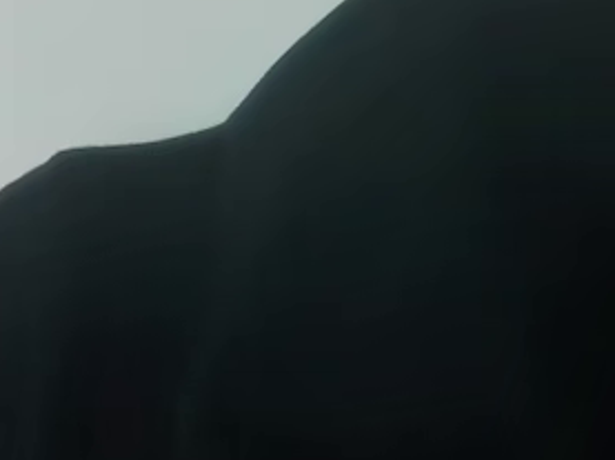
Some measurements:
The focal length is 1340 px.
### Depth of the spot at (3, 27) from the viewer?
~42.9 centimetres

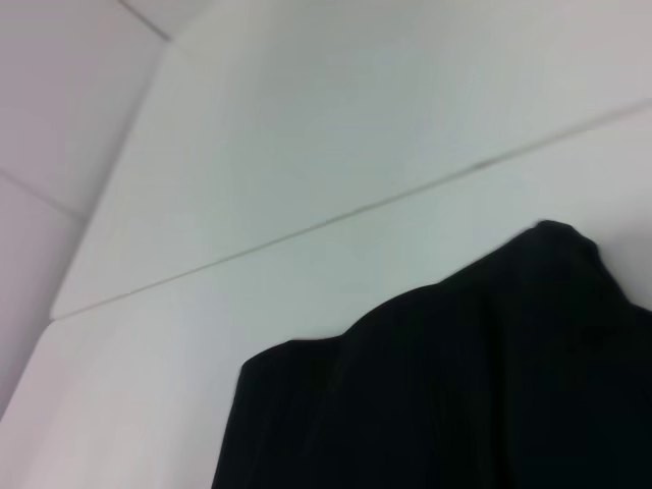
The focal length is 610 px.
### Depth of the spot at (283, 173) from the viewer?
~62.5 centimetres

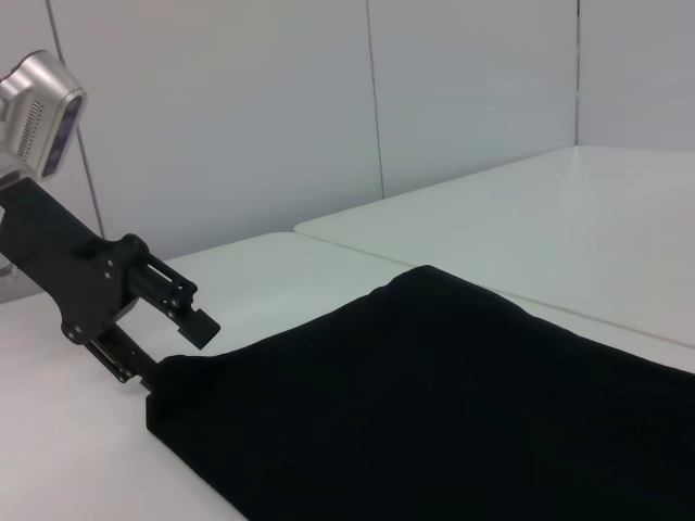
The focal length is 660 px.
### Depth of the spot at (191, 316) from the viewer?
~39.9 centimetres

